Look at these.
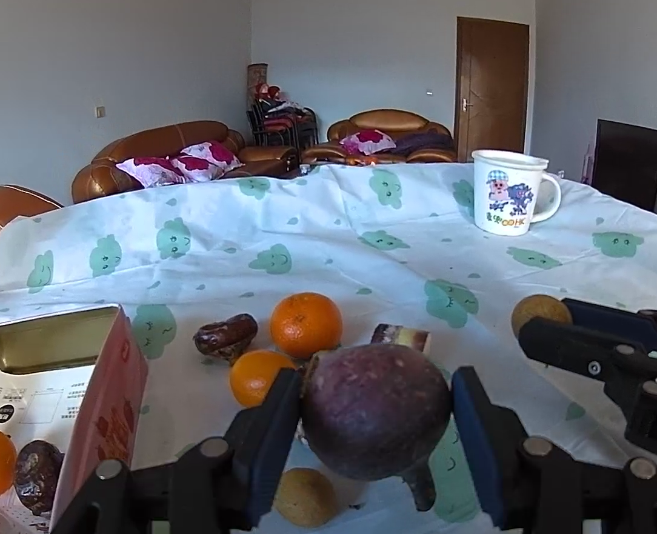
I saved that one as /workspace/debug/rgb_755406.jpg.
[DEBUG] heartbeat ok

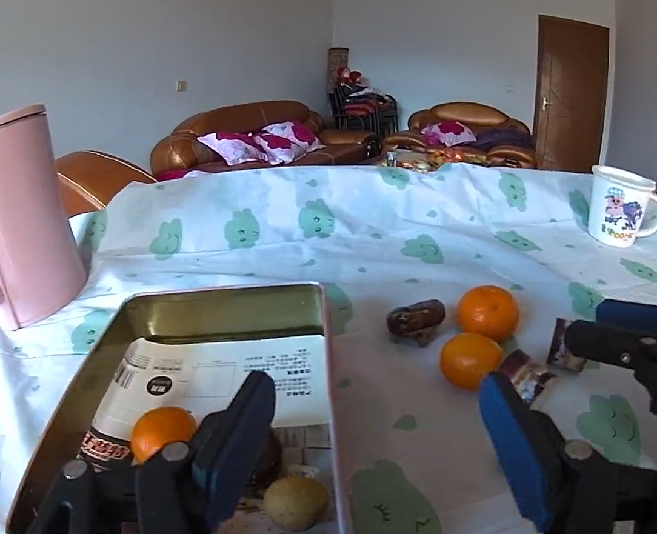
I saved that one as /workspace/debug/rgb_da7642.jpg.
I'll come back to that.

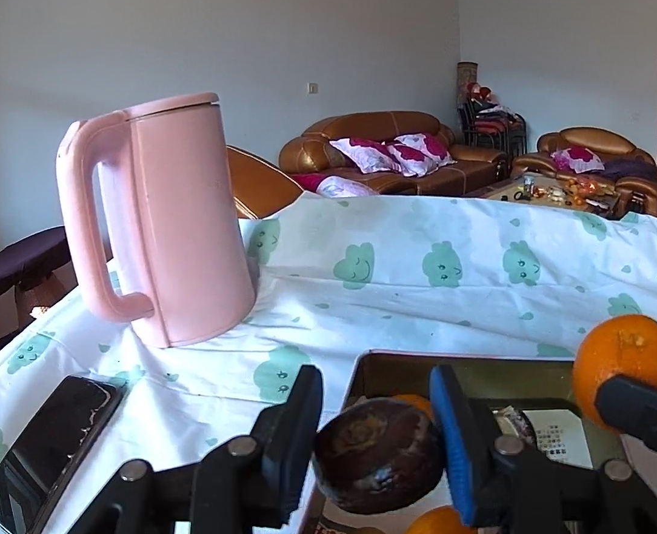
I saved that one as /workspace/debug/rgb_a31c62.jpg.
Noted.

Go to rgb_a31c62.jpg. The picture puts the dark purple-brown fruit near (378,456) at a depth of 86 mm.
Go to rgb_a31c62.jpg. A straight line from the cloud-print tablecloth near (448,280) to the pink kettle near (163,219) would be 288 mm long.
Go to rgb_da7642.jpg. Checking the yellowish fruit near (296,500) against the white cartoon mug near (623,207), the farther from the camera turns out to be the white cartoon mug.
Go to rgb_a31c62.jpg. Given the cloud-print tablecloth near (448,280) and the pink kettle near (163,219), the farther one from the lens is the cloud-print tablecloth.
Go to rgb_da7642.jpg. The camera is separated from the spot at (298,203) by 459 mm.
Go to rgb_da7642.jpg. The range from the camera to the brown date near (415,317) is 243 mm.
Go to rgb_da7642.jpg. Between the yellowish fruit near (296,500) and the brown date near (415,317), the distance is 149 mm.
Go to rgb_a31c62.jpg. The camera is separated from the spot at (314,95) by 2805 mm.
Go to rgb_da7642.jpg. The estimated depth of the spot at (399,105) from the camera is 4264 mm.
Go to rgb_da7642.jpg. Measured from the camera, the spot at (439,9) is 3544 mm away.
